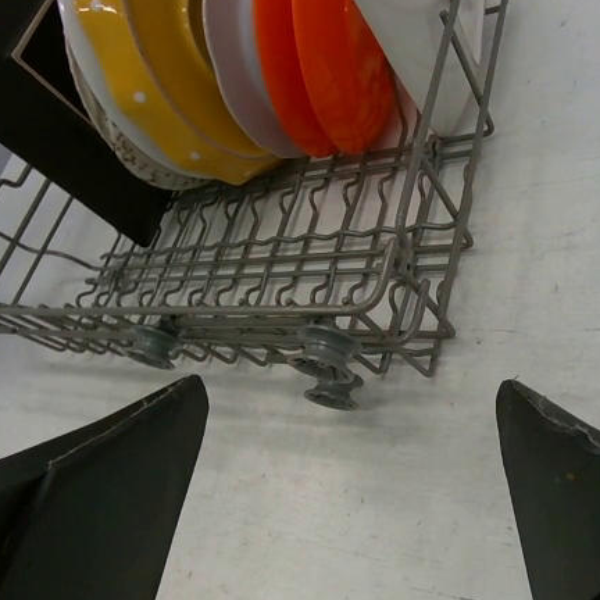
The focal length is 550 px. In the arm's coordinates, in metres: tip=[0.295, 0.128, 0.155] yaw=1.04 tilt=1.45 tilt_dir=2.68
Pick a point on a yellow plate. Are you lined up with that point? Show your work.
Yellow plate: pixel (222, 154)
Spot straight below the gripper: (501, 504)
Error right in the image ~ -0.140 m
Error up in the image ~ 0.230 m
Image right, in the arm's axes = (cos(yaw), sin(yaw)) = (cos(1.04), sin(1.04)) = (0.506, 0.862)
Image up, in the arm's axes = (-sin(yaw), cos(yaw)) = (-0.862, 0.506)
Move = error right * image right + error up * image up = -0.140 * (0.506, 0.862) + 0.230 * (-0.862, 0.506) = (-0.269, -0.004) m
Target = tip + move = (0.295, 0.128) + (-0.269, -0.004) = (0.026, 0.124) m
Length of the move = sqrt((-0.269)**2 + (-0.004)**2) = 0.269 m
Lined up (within 0.02 m)? 0.269 >= 0.02, so no
